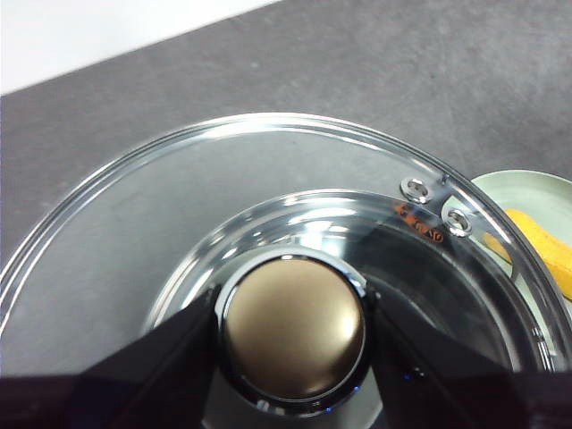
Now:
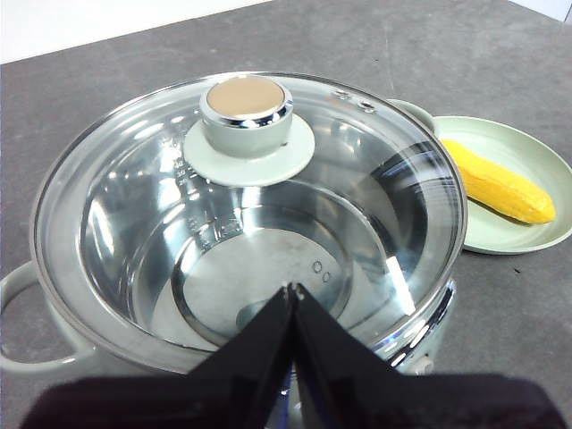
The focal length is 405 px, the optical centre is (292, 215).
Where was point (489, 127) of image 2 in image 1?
[558, 183]
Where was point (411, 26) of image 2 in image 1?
[470, 26]
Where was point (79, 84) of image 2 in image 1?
[118, 112]
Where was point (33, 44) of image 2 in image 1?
[65, 61]
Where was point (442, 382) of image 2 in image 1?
on the gripper
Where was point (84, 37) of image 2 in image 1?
[117, 49]
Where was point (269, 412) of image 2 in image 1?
on the gripper
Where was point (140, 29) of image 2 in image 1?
[174, 35]
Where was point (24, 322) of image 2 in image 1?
hidden
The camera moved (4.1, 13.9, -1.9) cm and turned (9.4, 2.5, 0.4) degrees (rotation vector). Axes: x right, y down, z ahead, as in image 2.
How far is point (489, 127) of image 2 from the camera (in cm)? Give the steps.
In image 1: (558, 183)
Lens distortion: small
Corrected for the turn = (558, 183) rotated by (-9.4, -2.5, -0.4) degrees = (533, 248)
Shift in y = 248 - 127 = 121 px
Pixels from centre = 248 - 215 = 33 px
Depth = (focal length * move down - pixels from centre * move ahead) / shift = (405 * 13.9 - 33 * (-1.9)) / 121 = (5629.5 - (-62.7)) / 121 = 5692.2 / 121 = 47.0 cm
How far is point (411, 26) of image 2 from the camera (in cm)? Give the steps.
In image 1: (470, 26)
Lens distortion: small
Corrected for the turn = (470, 26) rotated by (-9.4, -2.5, -0.4) degrees = (439, 103)
Shift in y = 103 - 26 = 77 px
Pixels from centre = 103 - 215 = -112 px
Depth = (focal length * move down - pixels from centre * move ahead) / shift = (405 * 13.9 - (-112) * (-1.9)) / 77 = (5629.5 - 212.8) / 77 = 5416.7 / 77 = 70.3 cm
